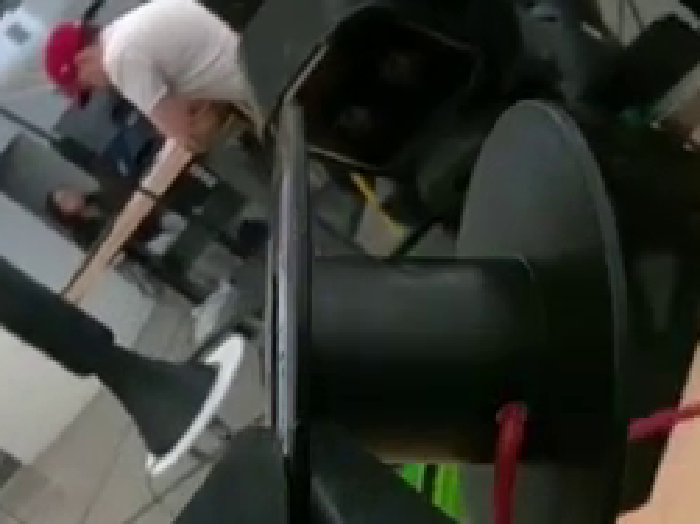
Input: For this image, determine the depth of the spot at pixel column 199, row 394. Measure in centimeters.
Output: 205.8 centimeters
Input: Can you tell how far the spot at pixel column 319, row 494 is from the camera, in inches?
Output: 3.3 inches
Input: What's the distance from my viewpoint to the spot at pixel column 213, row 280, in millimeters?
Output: 3790 millimeters
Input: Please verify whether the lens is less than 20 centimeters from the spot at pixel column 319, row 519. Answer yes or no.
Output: yes
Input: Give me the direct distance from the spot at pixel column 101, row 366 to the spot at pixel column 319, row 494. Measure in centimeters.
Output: 208.4 centimeters
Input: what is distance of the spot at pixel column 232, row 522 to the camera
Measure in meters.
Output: 0.074 meters
